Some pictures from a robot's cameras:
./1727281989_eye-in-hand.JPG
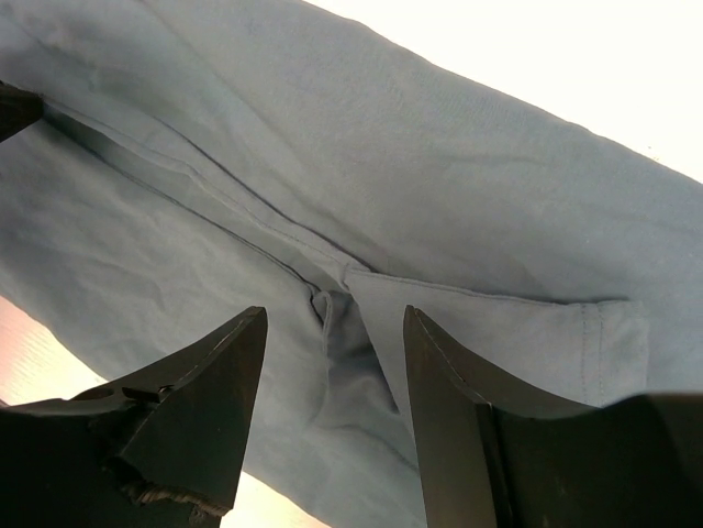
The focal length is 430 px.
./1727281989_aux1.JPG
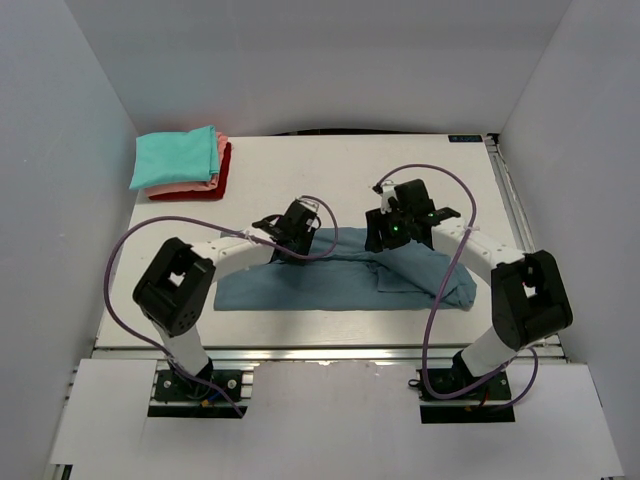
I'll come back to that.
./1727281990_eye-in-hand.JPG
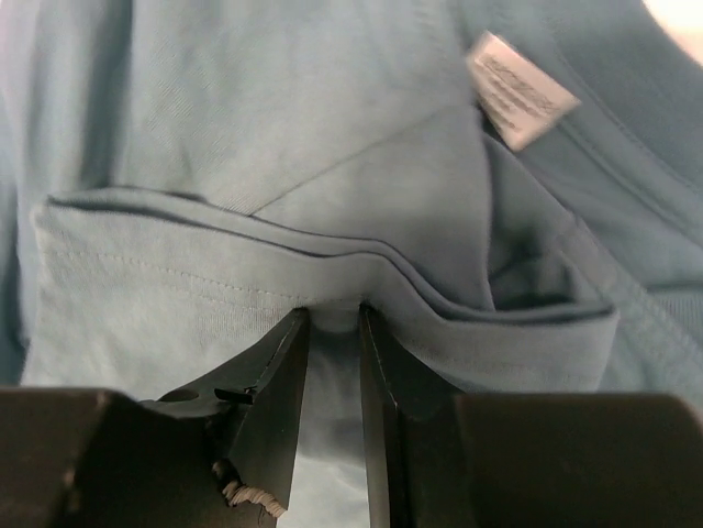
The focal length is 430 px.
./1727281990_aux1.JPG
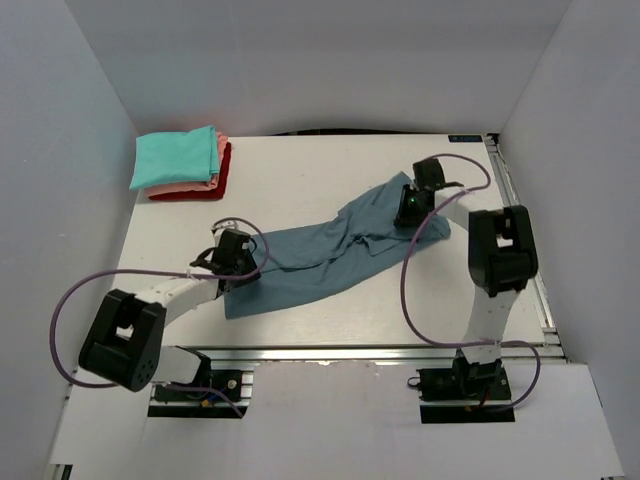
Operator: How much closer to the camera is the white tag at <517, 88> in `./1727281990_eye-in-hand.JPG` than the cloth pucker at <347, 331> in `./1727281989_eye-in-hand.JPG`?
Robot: 11 centimetres
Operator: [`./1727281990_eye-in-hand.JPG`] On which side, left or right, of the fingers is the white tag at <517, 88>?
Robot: Right
